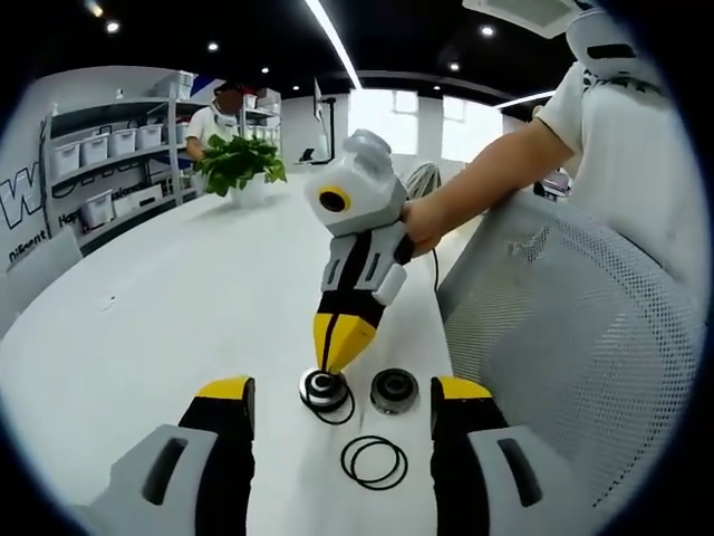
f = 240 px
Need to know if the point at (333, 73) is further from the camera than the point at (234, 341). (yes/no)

Yes.

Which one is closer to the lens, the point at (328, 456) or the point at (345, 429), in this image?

Going with the point at (328, 456).

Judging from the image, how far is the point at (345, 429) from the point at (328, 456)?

Estimated: 2.9 centimetres.

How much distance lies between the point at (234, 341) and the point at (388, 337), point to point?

I get 18.3 centimetres.

